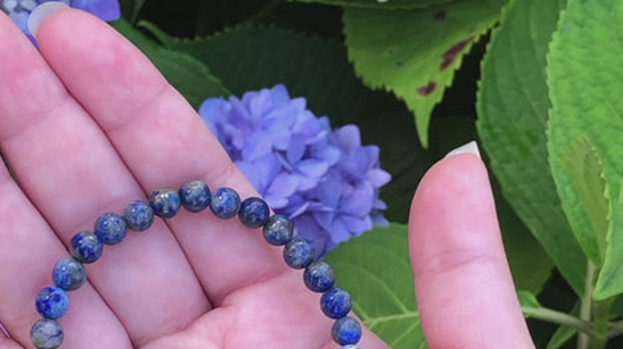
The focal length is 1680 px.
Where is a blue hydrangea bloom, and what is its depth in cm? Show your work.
Location: (302, 163)
Opposite edges: (213, 97), (381, 224)
Span in the image = sqrt((381 - 213)^2 + (224 - 97)^2) = 211 px
Real span ≈ 5.2 cm
Distance = focal length * real span / span in the image = 1680 * 5.2 / 211 = 41.4 cm
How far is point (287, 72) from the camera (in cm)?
48.1
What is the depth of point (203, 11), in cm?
50.7
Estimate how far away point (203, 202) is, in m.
0.379
